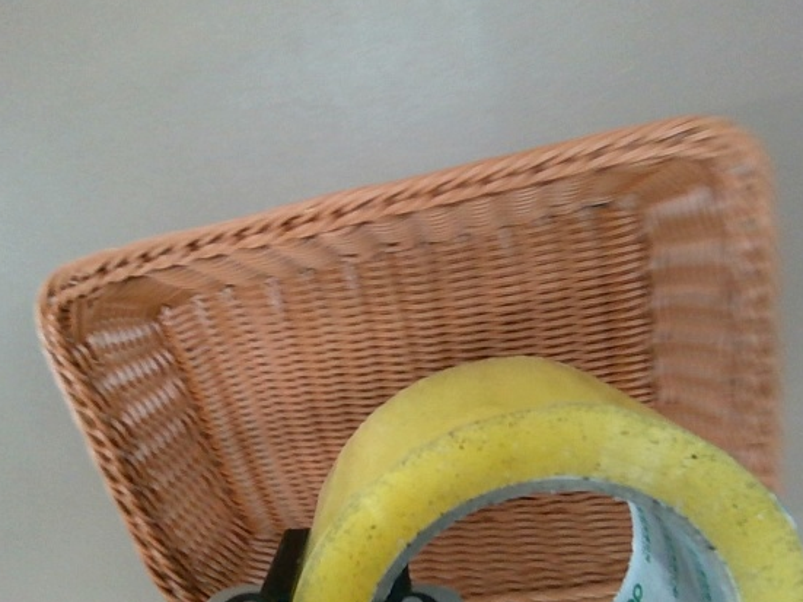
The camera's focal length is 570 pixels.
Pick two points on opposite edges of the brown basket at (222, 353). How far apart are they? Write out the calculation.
Actual size ≈ 34.4 cm
Edges: (91, 446), (774, 288)
Size in pixels = √((774 - 91)² + (446 - 288)²) = 701 px
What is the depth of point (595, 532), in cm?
33.2
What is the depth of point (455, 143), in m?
0.295
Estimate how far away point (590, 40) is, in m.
0.273
